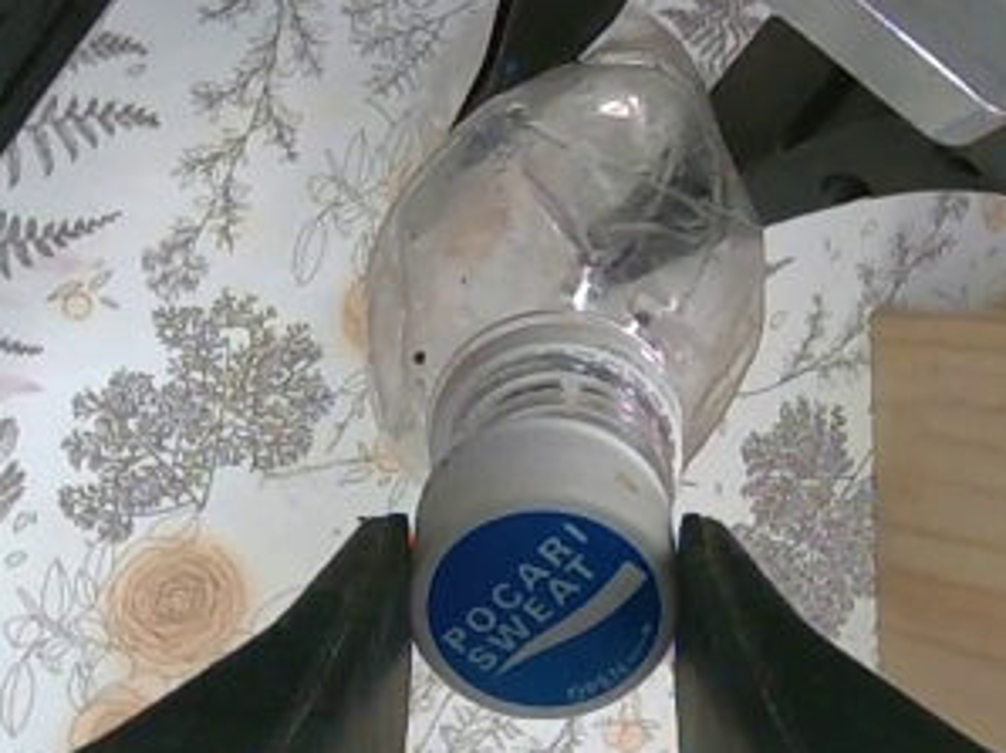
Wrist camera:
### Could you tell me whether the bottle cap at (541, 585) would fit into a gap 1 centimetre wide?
No.

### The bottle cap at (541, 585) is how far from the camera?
13.8 centimetres.

